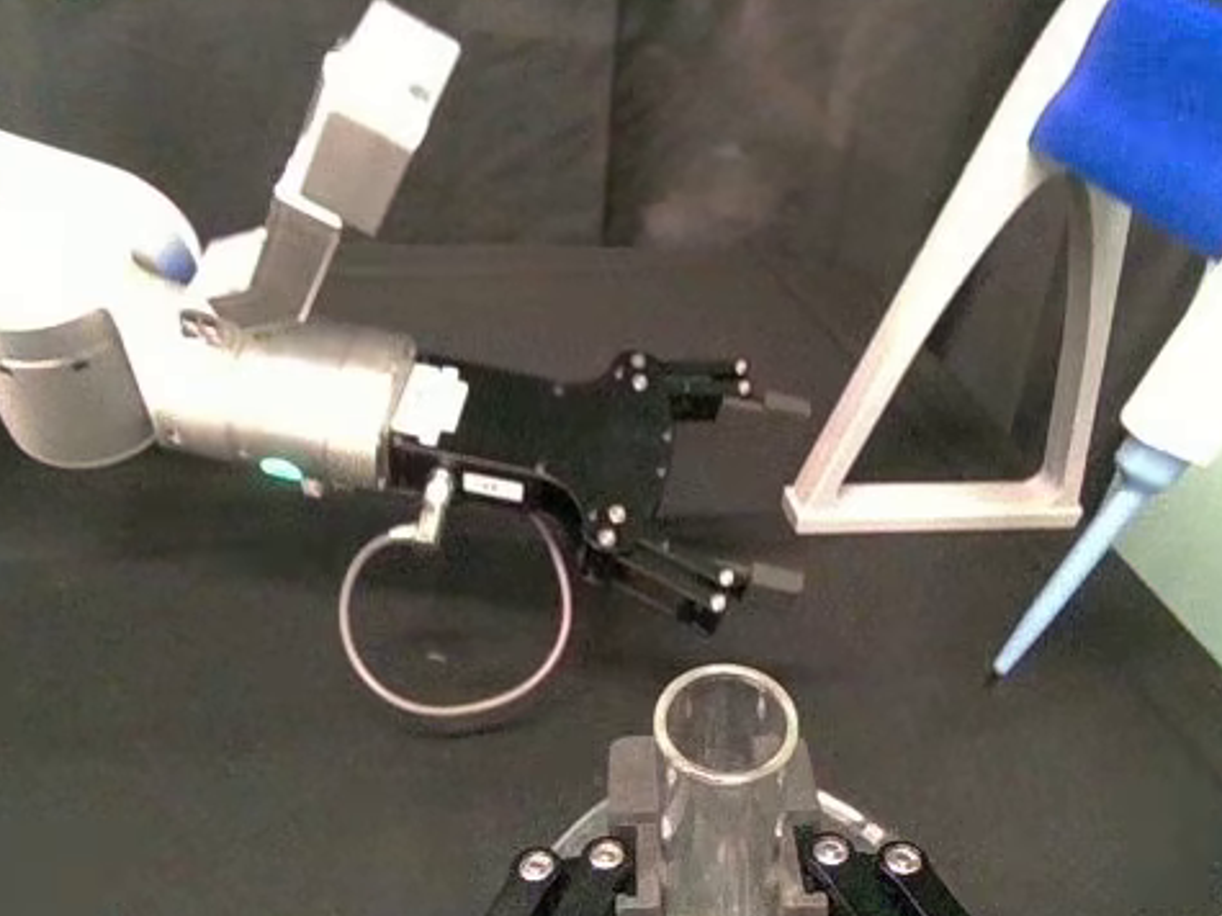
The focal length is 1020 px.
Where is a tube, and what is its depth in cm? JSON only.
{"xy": [731, 842], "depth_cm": 14.1}
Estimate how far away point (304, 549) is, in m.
0.46
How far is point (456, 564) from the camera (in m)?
0.47
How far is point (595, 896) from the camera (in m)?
0.13
